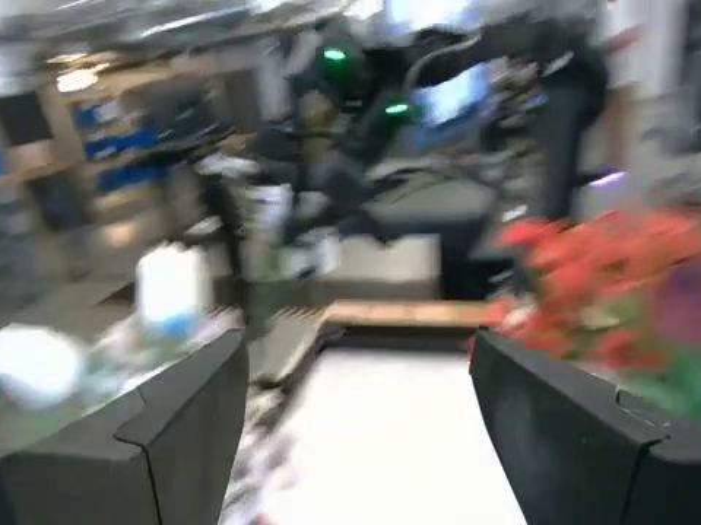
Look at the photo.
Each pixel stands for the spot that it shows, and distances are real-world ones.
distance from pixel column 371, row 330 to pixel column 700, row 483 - 0.77 meters.
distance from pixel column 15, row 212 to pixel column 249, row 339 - 2.53 meters.
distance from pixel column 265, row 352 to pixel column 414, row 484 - 2.04 meters.
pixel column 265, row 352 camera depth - 2.47 meters.
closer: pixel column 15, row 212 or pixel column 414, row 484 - Pixel column 414, row 484.
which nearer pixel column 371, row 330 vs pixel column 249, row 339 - Pixel column 371, row 330.
